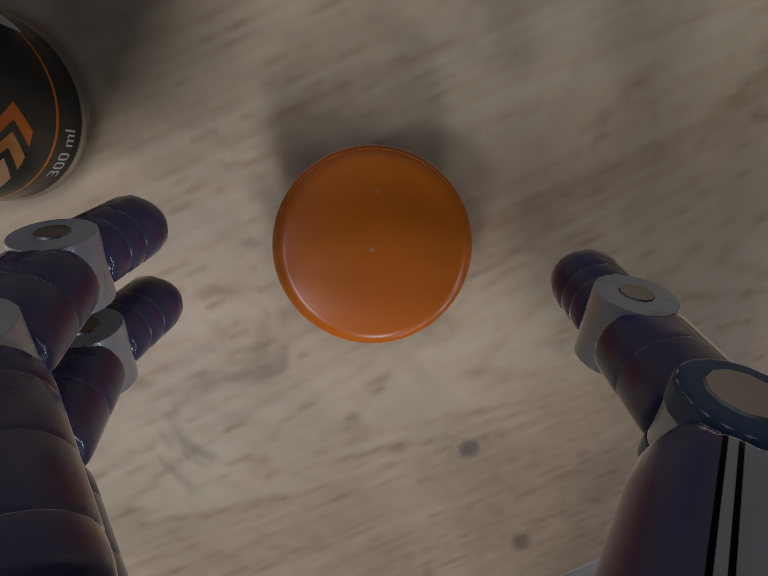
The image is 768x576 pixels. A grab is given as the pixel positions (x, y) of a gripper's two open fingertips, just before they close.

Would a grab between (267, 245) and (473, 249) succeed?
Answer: Yes

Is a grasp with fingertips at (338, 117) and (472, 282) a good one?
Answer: Yes

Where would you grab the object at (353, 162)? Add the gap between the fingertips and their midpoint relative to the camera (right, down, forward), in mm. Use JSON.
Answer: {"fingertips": [[259, 264], [481, 211]], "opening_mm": 85, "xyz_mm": [-5, -19, 174]}

